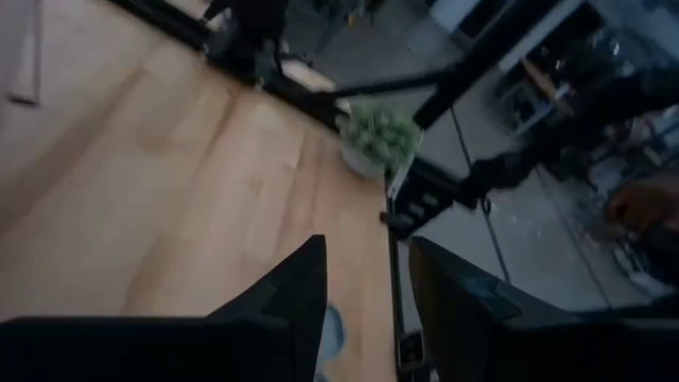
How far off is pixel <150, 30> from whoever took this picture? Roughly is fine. 587 millimetres
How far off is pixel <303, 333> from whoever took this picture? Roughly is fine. 68 millimetres
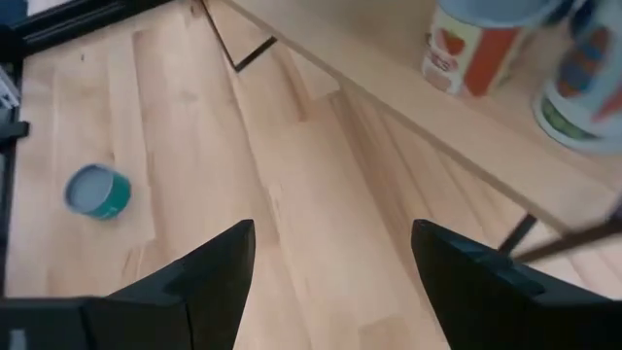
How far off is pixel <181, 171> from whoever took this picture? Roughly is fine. 400 millimetres
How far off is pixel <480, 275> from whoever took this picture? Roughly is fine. 71 millimetres
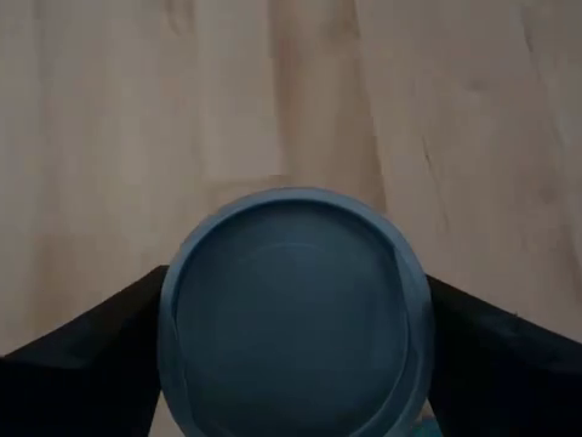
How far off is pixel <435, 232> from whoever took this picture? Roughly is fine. 210 millimetres
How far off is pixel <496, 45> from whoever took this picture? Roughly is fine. 234 millimetres
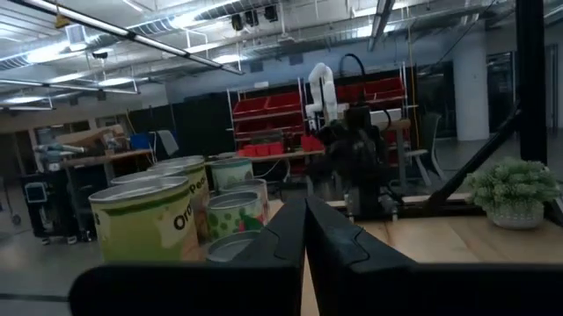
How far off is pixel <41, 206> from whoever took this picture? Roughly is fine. 3562 millimetres
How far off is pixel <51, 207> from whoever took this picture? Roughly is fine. 3556 millimetres
